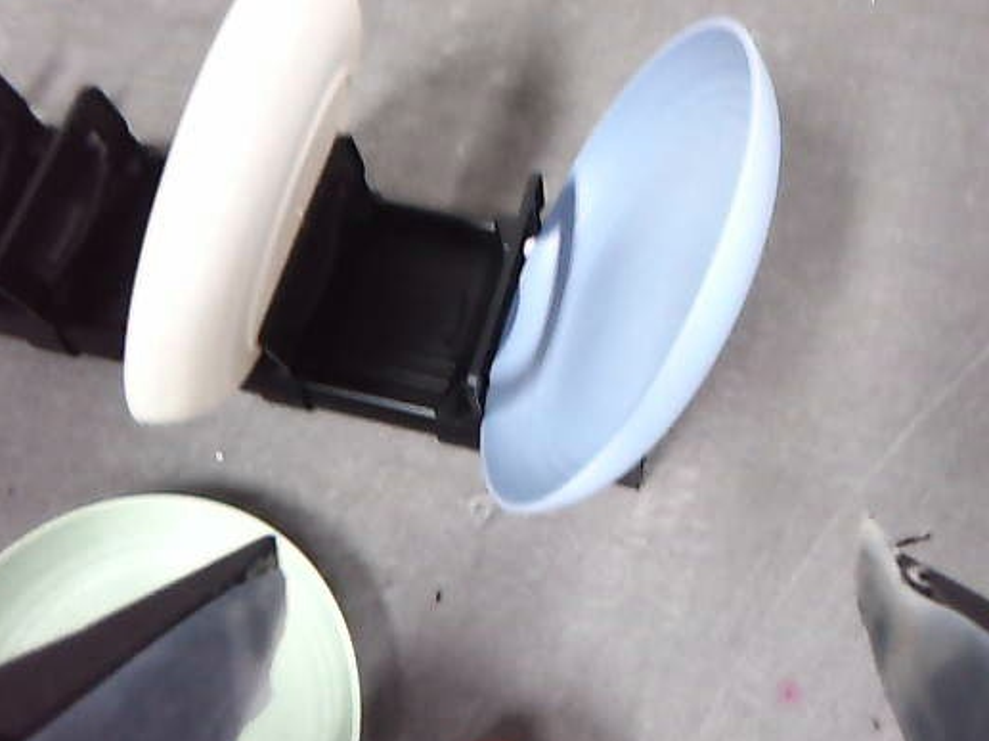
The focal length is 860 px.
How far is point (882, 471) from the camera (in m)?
0.397
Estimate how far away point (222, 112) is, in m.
0.256
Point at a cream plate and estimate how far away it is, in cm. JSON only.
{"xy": [238, 177], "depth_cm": 26.5}
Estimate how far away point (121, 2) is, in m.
0.513
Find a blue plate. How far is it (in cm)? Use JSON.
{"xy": [647, 265], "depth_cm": 35.1}
